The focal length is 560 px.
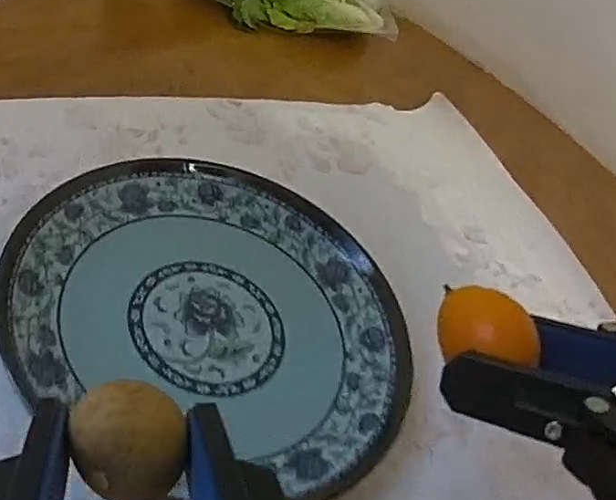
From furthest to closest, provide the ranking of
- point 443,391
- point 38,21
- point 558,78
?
point 558,78
point 38,21
point 443,391

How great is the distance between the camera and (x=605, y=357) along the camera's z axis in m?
0.17

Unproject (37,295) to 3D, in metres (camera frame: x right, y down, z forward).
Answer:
(-0.104, 0.017, 0.199)

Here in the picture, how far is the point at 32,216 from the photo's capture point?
21.3 centimetres

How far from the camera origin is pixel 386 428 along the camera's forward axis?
8.53 inches

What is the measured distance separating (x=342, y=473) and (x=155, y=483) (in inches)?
4.21

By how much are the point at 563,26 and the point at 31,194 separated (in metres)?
0.63

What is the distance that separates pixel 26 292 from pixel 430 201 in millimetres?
268

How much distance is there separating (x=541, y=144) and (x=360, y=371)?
451 mm

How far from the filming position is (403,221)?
0.35 meters

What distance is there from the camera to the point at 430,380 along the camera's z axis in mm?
268

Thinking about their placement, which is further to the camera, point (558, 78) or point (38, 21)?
point (558, 78)

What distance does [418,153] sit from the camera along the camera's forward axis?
0.42 metres

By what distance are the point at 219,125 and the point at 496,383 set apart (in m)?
0.25

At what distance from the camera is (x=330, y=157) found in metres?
0.37

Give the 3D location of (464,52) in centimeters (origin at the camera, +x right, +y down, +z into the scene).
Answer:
(22.0, -25.2, 69.2)

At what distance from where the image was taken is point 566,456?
0.441ft

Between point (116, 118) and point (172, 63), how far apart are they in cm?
9.8

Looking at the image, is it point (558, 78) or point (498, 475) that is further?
point (558, 78)

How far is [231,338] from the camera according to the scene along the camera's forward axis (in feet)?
0.76

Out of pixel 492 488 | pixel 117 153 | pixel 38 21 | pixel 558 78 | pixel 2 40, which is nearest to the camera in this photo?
pixel 492 488

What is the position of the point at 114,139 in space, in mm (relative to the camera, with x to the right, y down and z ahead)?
(-108, -64, 303)

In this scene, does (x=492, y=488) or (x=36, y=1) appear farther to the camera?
(x=36, y=1)
